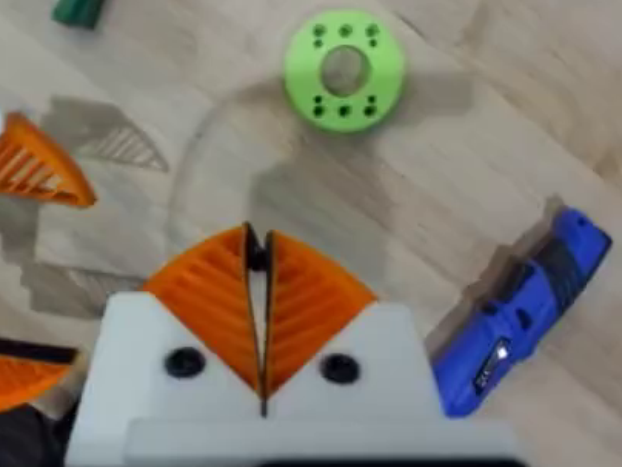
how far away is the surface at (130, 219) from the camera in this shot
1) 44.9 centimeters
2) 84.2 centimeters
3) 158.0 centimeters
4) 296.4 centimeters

1) 44.9 centimeters

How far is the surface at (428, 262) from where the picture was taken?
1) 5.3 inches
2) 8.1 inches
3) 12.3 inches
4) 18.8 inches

4) 18.8 inches

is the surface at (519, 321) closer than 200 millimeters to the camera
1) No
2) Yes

1) No

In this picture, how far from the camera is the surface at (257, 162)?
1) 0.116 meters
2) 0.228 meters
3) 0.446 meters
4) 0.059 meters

3) 0.446 meters

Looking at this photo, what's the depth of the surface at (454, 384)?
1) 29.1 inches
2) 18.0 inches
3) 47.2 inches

2) 18.0 inches

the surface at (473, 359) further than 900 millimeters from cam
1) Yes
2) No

2) No

